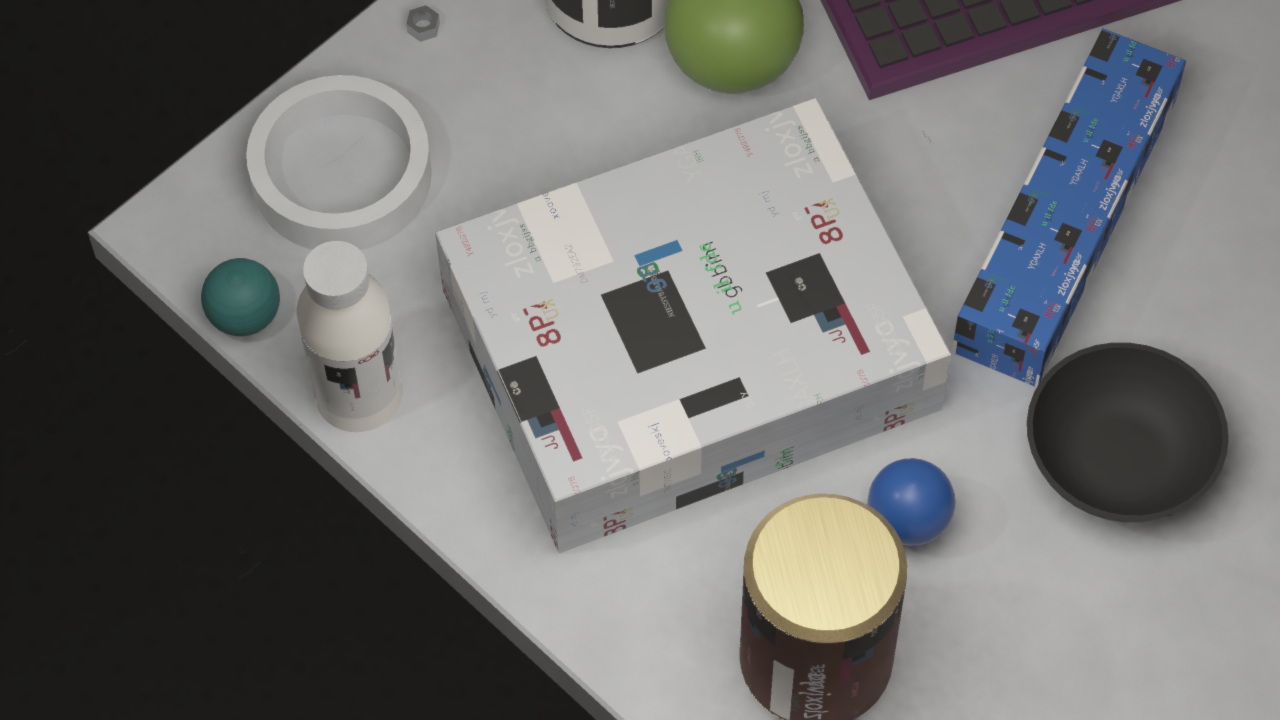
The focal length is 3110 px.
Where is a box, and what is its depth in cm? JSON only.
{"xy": [691, 323], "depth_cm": 152.2}
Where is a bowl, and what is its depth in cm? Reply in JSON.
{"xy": [1127, 432], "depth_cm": 155.3}
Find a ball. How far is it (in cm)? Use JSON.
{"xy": [240, 297], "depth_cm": 155.7}
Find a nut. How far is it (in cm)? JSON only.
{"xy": [420, 16], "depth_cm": 167.8}
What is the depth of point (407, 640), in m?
2.384
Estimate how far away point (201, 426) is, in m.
2.474
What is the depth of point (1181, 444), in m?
1.546
